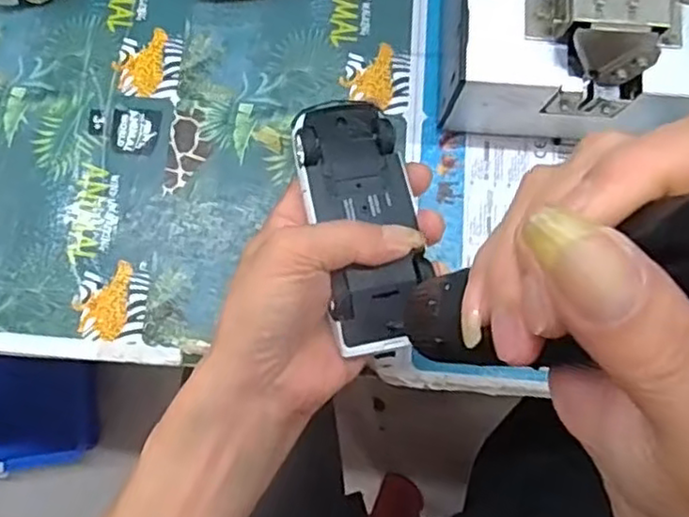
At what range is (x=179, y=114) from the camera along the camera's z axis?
38.7 centimetres

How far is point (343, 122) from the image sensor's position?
1.122 feet

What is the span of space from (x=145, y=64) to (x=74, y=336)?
16.6 cm

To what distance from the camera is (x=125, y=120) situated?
0.386 m

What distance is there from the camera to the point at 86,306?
37.2 centimetres

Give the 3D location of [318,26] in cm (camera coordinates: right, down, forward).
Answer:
(-1.7, -14.5, 39.6)

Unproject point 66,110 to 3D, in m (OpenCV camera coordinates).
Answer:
(-0.170, -0.091, 0.384)

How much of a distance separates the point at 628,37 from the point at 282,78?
0.629ft

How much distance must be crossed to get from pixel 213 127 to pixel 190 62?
0.148ft

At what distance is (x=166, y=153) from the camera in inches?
15.11

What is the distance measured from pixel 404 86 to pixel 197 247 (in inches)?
6.13

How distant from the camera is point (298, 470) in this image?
1.997 ft

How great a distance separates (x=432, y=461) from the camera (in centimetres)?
105.7

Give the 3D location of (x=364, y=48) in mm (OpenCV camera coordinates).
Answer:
(11, -130, 395)

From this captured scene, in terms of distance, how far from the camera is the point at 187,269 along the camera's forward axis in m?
0.375

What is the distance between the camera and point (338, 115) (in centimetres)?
34.3

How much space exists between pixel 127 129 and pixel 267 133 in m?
0.085
